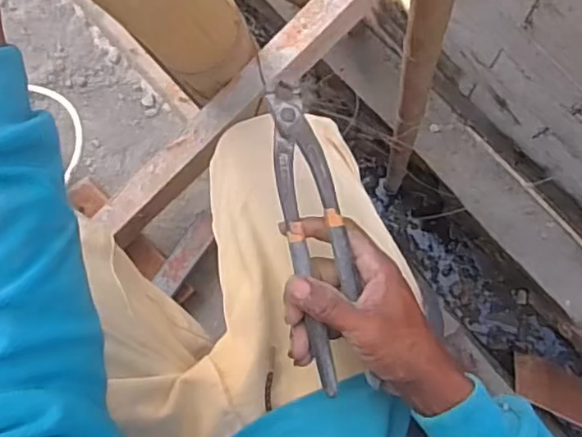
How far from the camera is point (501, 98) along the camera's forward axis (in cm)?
206.5

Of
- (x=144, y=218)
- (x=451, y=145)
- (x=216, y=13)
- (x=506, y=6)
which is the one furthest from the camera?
(x=451, y=145)

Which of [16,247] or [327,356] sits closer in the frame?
[16,247]

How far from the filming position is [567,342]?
2666 mm

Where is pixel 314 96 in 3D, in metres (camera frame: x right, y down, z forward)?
(0.109, -0.561, 2.868)

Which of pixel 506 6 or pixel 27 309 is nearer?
pixel 27 309

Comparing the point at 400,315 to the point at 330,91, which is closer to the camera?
the point at 400,315

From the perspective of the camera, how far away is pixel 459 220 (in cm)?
280.4

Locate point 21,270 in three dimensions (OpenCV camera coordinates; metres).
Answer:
(-0.137, 0.027, 0.312)

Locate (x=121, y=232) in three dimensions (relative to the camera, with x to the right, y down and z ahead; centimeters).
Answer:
(-19.7, 1.6, 71.4)

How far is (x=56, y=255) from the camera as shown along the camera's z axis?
1.072 feet

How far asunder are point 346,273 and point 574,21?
1207mm

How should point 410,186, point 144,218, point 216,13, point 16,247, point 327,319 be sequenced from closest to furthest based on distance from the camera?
1. point 16,247
2. point 327,319
3. point 216,13
4. point 144,218
5. point 410,186

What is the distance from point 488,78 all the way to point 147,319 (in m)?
1.766

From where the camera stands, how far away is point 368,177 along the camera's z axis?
2854 mm

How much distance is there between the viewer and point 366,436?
46.9 centimetres

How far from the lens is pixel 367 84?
2.699m

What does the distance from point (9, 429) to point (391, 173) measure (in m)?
2.542

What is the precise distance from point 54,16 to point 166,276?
1.337 feet

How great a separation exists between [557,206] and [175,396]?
7.211 feet

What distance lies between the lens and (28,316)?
31.6 cm

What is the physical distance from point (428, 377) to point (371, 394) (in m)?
0.091

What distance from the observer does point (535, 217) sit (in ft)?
7.950
